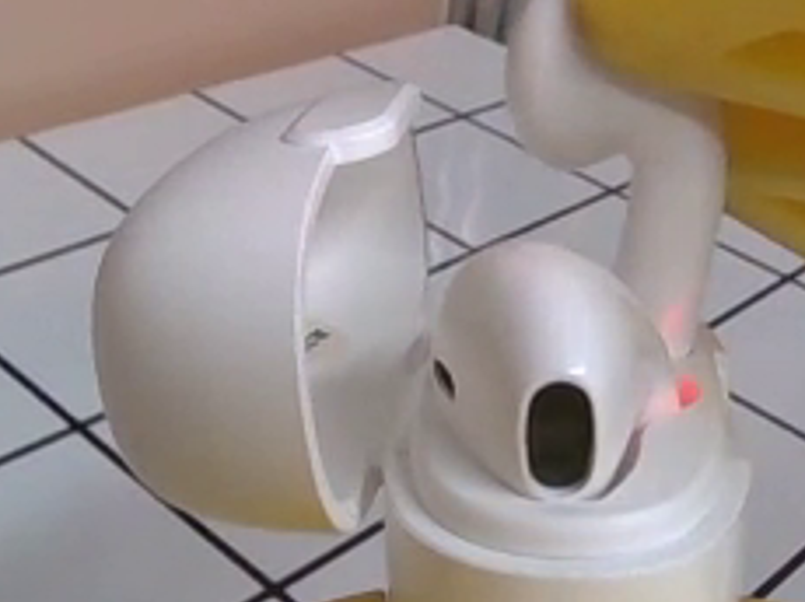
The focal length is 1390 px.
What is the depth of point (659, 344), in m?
0.080
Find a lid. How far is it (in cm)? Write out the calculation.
Location: (260, 288)
Edge pixels: (260, 120), (260, 523)
Apparent span = 523 - 120 = 403 px
True span ≈ 2.3 cm
Depth = focal length · true span / apparent span = 1390 · 2.3 / 403 = 7.9 cm
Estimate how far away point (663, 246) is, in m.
0.085
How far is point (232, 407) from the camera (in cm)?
7.2
